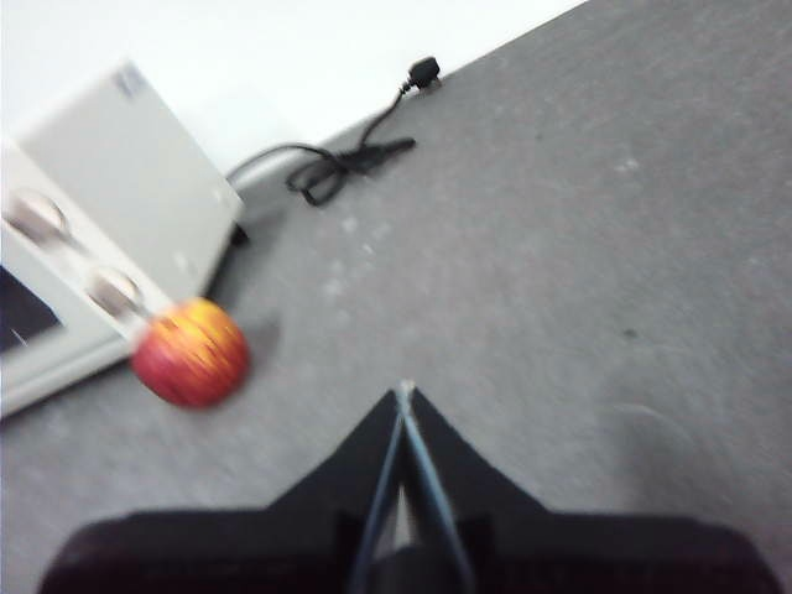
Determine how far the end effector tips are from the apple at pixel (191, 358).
about 28.4 centimetres
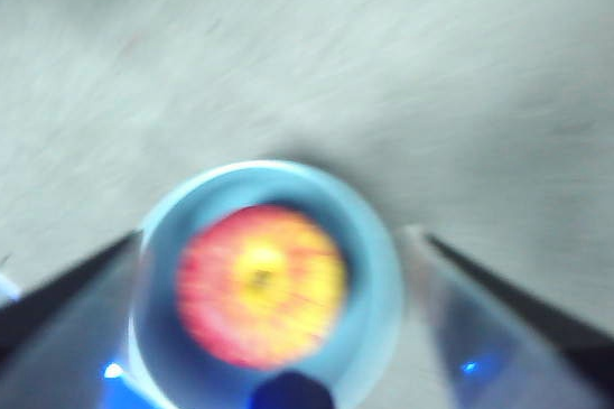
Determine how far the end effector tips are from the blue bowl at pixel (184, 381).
about 13.5 centimetres
